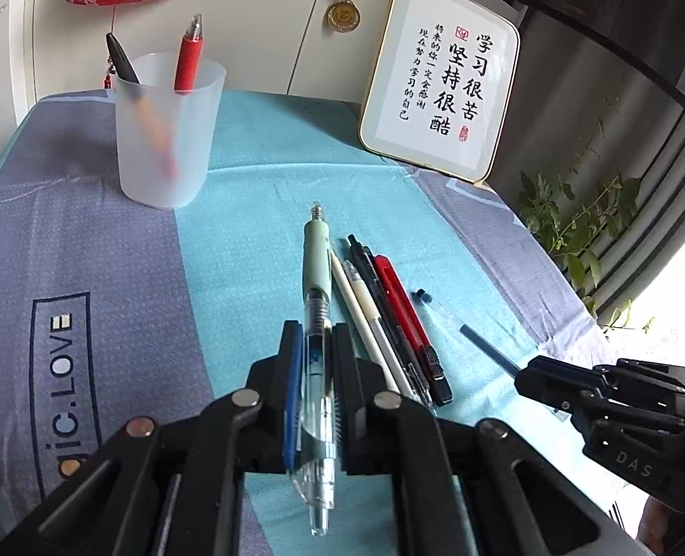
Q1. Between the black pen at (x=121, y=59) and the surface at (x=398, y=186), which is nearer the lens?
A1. the black pen at (x=121, y=59)

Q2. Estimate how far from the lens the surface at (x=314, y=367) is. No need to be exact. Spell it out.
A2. eleven centimetres

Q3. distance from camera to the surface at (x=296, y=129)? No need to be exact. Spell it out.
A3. thirty-six centimetres

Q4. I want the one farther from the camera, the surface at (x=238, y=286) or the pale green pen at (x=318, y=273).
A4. the surface at (x=238, y=286)

